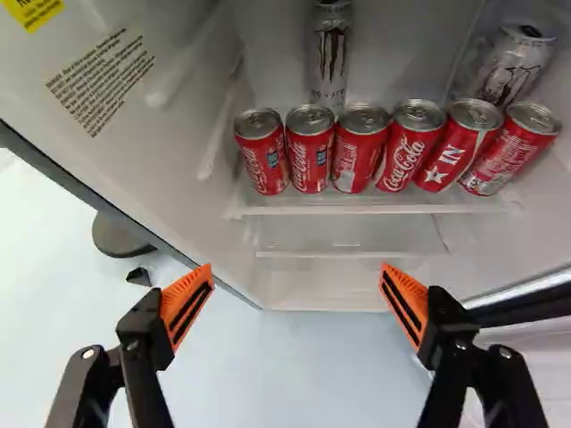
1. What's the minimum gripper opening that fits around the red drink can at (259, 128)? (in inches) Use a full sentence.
The true width of the red drink can at (259, 128) is 2 in.
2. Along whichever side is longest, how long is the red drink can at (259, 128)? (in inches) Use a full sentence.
The overall length of the red drink can at (259, 128) works out to 4 in.
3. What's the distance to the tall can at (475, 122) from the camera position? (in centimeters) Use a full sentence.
The tall can at (475, 122) is at a depth of 21 cm.
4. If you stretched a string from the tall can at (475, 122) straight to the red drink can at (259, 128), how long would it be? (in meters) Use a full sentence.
As the crow flies, the tall can at (475, 122) to the red drink can at (259, 128) is 0.22 m.
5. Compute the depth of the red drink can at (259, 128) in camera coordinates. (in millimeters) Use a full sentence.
The distance between the lens and the red drink can at (259, 128) is 234 mm.
